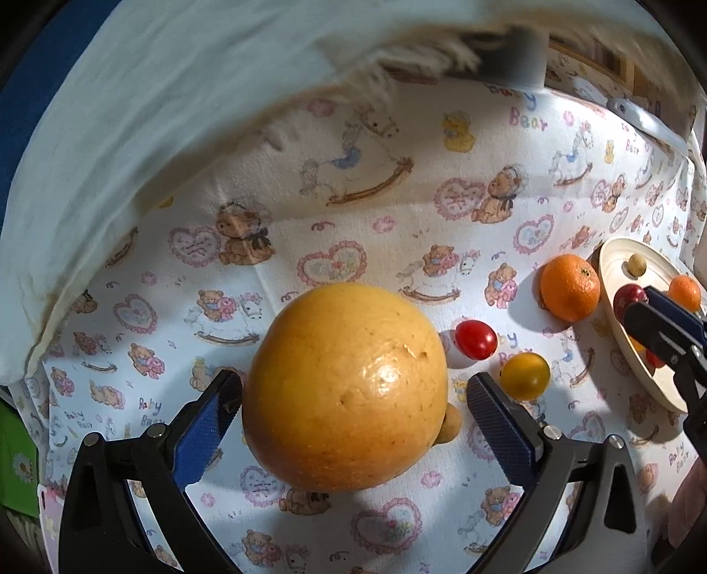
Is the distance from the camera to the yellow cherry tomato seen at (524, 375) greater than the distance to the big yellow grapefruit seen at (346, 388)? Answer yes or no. Yes
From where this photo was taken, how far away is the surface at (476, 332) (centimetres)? 15
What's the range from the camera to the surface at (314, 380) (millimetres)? 71
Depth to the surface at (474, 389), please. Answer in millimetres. 101
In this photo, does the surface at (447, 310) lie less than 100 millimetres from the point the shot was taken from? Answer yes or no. No
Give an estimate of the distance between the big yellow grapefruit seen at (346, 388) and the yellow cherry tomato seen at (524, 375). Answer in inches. 4
